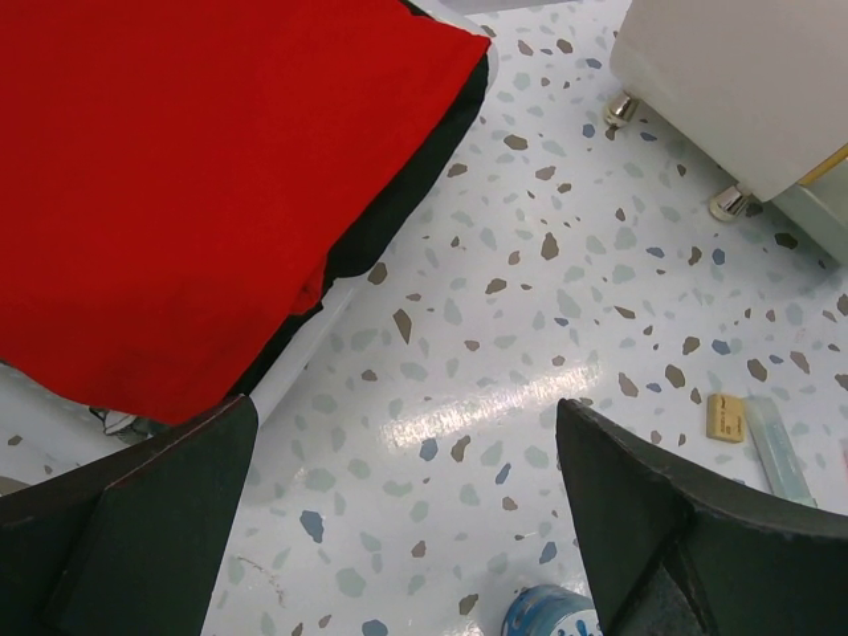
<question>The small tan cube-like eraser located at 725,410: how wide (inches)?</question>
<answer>1.0 inches</answer>
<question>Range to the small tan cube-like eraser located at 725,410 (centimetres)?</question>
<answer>37.5 centimetres</answer>
